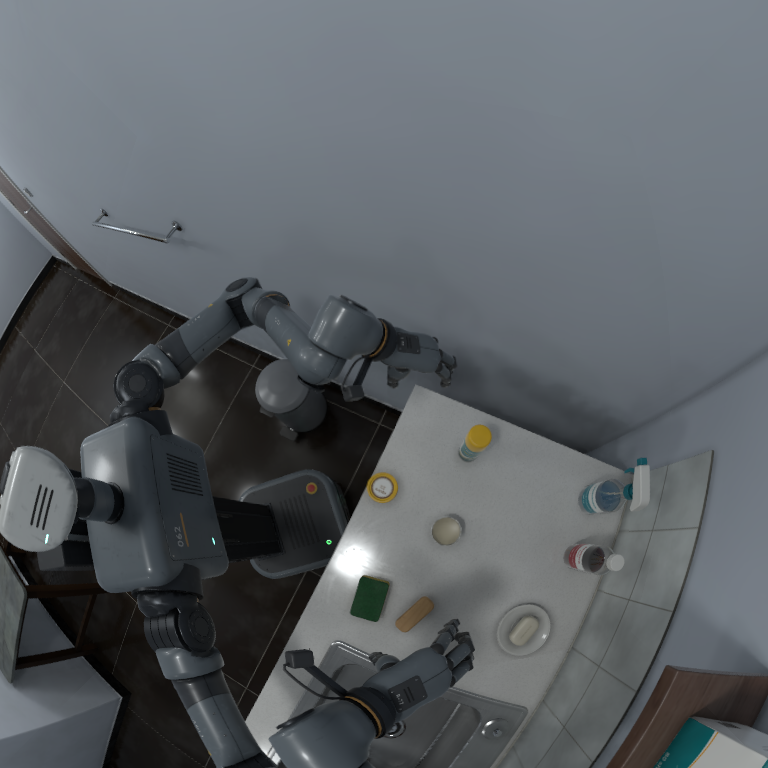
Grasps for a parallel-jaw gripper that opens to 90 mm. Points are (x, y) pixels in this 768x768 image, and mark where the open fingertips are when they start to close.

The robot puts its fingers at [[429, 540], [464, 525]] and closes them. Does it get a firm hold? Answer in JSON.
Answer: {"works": true}

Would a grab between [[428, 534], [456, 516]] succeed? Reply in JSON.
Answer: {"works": true}

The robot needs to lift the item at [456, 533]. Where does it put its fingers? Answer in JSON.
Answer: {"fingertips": [[439, 548], [452, 513]]}

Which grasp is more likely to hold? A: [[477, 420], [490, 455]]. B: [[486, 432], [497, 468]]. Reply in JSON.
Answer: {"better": "A", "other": "finger_hits_object"}

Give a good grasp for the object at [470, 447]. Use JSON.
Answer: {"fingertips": [[464, 430], [490, 449]]}

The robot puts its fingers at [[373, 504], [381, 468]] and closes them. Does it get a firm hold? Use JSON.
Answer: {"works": true}

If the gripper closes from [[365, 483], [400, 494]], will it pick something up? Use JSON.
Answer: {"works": true}

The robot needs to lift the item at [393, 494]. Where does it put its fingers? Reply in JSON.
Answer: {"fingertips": [[379, 469], [386, 506]]}

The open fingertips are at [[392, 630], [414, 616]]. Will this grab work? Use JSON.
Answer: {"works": false, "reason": "finger_hits_object"}

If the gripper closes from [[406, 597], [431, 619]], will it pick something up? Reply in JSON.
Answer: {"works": true}

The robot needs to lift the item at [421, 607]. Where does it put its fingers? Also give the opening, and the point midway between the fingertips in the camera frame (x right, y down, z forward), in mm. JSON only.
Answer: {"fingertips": [[407, 598], [423, 624]], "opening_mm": 73, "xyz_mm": [68, 496, 689]}

